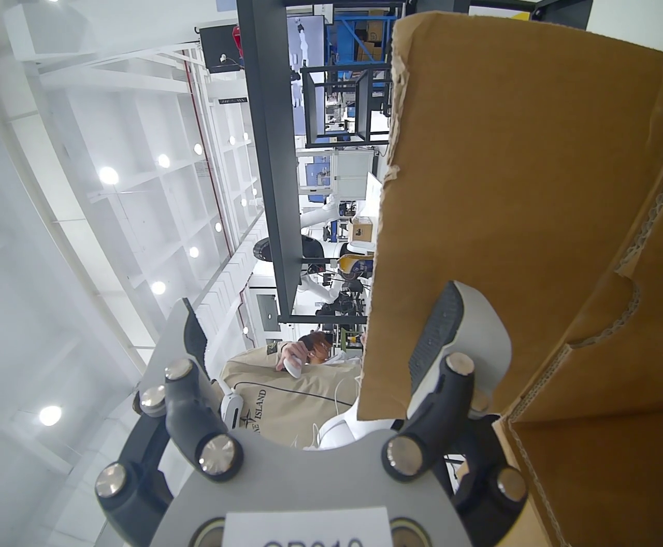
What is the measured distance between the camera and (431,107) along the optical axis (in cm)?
9.0

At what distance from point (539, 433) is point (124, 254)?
4.826m

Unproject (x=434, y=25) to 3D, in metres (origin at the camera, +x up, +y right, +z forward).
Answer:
(0.086, 0.039, 0.078)

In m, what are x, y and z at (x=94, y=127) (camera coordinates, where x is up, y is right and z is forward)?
(2.051, -3.187, 3.274)

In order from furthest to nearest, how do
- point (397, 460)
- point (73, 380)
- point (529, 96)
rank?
point (73, 380), point (529, 96), point (397, 460)

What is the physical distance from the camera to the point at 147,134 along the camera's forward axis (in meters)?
4.050

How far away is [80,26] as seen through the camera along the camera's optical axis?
2.642 meters

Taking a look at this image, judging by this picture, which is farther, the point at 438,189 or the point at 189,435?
the point at 438,189

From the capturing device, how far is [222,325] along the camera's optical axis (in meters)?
5.098

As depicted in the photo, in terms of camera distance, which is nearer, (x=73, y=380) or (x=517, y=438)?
(x=517, y=438)

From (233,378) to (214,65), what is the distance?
3.943 m

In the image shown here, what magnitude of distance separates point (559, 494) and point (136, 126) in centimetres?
553.2

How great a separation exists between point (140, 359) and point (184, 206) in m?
2.819

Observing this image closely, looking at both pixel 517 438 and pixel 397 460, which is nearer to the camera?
pixel 397 460

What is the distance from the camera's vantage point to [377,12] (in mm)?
2425

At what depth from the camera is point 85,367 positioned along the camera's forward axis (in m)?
3.546

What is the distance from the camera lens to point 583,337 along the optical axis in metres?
0.136

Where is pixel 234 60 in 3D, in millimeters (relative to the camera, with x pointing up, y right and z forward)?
(2754, -1135, 3079)

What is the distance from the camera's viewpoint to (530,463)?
0.528 feet

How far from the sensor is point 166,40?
9.574 ft

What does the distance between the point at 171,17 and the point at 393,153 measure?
14.683 ft

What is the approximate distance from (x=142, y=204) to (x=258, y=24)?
15.461 ft

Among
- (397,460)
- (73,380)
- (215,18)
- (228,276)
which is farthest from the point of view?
(228,276)
